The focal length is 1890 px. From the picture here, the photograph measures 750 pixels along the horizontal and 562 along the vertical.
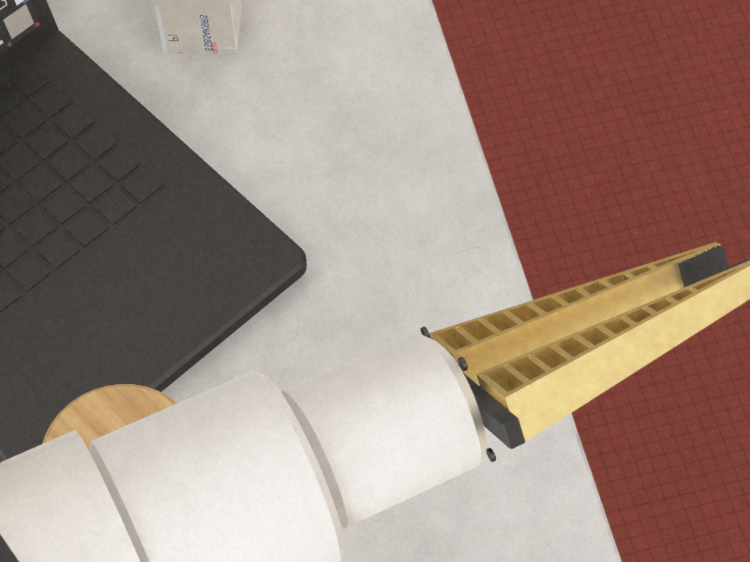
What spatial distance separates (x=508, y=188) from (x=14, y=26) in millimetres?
824

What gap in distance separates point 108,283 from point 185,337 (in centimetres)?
5.2

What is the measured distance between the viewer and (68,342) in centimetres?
94.8

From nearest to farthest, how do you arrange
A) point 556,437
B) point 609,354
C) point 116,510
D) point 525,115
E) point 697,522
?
point 116,510 → point 609,354 → point 556,437 → point 697,522 → point 525,115

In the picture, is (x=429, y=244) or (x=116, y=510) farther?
(x=429, y=244)

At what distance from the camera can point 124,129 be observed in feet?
3.32

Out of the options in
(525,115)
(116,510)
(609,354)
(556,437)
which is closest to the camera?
(116,510)

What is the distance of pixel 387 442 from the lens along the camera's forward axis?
61.9 cm

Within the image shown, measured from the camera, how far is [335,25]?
3.474ft

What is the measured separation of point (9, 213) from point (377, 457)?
16.69 inches

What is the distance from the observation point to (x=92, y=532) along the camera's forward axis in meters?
0.58

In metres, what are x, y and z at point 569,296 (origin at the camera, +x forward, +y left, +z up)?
(0.684, -0.070, -0.006)

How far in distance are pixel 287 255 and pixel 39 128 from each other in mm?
157

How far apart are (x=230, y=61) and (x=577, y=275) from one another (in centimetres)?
74.5

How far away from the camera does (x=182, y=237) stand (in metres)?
0.98

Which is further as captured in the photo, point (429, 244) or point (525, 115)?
point (525, 115)

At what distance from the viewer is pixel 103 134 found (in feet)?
3.31

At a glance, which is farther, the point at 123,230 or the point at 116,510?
the point at 123,230

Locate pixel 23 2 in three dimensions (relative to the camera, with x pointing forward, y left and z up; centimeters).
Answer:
(102.2, 19.0, 15.1)

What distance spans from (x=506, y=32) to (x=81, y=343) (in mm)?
1009

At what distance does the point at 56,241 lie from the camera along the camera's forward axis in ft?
3.20

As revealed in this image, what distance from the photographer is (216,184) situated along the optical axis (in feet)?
3.26

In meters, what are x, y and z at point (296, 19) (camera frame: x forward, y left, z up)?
(1.062, 0.044, 0.147)
